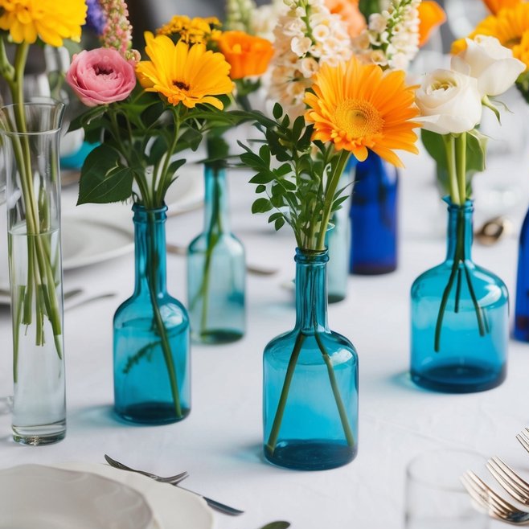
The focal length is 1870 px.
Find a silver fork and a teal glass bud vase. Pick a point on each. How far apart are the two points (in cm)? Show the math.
Silver fork: pixel (205, 498), depth ≈ 125.1 cm
Teal glass bud vase: pixel (311, 383), depth ≈ 127.4 cm
Gap across the image ≈ 10.1 cm
Depth gap = 127.4 − 125.1 = 2.3 cm
Total distance = √(gap across the image² + depth gap²) = √(10.1² + 2.3²) = 10.4 cm
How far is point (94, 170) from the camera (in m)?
1.312
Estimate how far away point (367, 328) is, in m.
1.534
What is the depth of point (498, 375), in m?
1.411
